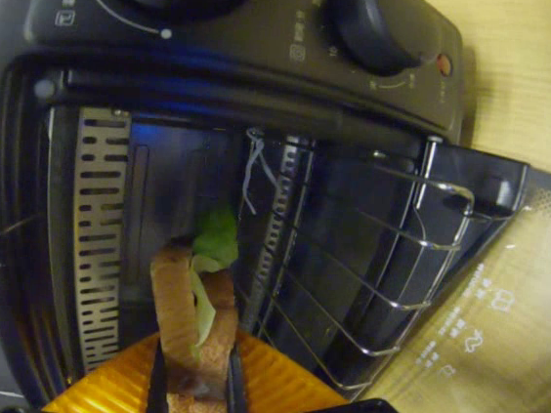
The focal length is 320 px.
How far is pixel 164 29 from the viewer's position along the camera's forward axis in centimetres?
6.1

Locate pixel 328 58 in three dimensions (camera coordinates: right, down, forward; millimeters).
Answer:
(18, -47, 79)

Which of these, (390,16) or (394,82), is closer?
(390,16)

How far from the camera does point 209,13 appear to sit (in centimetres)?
6.3

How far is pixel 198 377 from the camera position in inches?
4.00

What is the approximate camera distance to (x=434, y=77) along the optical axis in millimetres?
100

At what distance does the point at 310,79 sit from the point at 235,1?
3.1cm

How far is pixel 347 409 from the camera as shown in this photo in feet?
0.224

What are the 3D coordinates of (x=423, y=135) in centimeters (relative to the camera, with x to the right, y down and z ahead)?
(6.1, -3.1, 11.3)

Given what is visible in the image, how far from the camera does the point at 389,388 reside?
0.138m

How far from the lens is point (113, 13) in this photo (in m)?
0.054

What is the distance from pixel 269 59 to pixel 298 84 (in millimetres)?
11

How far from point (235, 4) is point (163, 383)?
13.4 centimetres

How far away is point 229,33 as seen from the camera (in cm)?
6.7

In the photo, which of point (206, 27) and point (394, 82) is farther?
point (394, 82)

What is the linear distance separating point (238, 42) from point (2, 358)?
0.925 m
